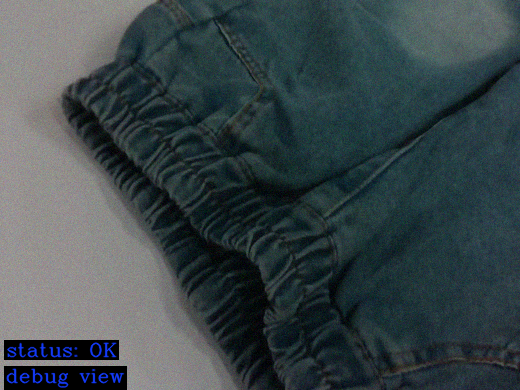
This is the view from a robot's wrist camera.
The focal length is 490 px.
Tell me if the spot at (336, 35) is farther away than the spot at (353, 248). yes
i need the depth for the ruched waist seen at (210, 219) ~9.3 inches
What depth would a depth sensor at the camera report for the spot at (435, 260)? ~10.6 inches
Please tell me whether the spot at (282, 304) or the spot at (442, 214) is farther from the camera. the spot at (442, 214)
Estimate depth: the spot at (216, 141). ~10.1 inches
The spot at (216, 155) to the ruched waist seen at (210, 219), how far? ~1.4 inches
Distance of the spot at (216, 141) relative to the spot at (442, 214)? ~5.4 inches
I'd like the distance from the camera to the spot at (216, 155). ~9.9 inches
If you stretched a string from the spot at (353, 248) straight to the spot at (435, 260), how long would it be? ~1.9 inches
